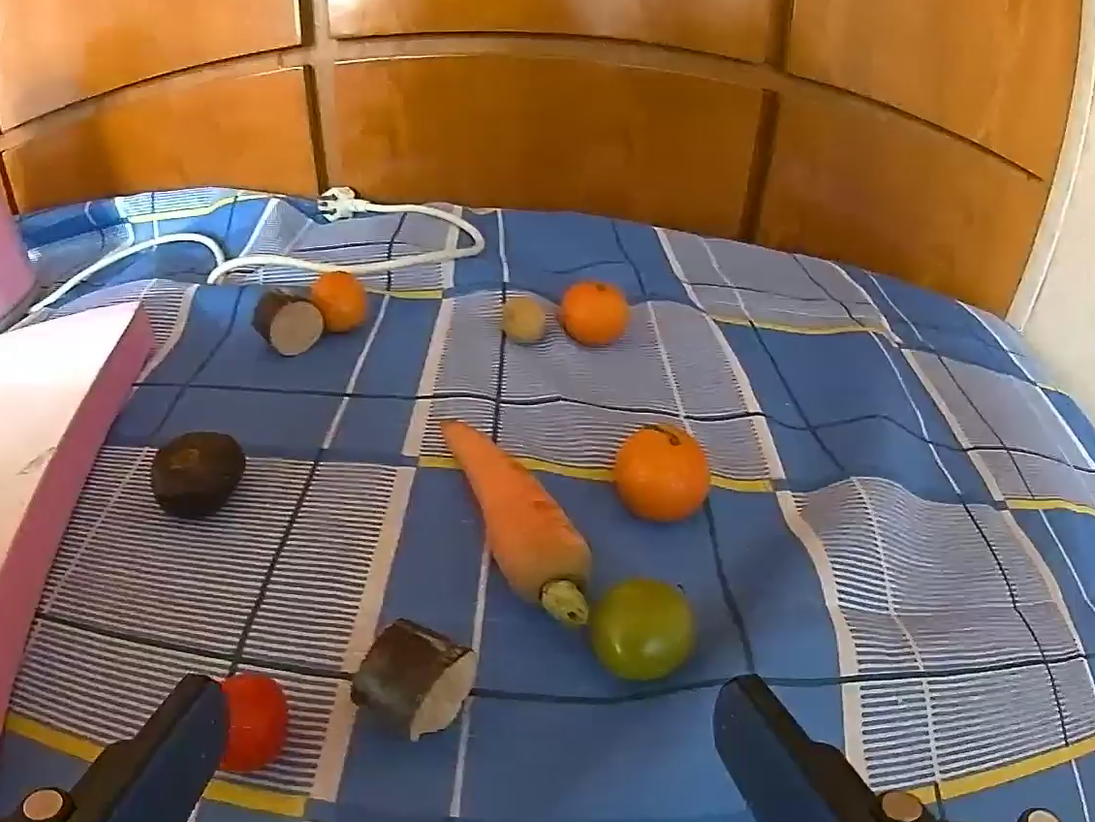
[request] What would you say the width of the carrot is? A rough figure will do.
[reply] 3 cm
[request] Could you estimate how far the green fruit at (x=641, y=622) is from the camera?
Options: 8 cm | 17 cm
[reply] 17 cm
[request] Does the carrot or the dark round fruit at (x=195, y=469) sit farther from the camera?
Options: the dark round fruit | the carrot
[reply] the dark round fruit
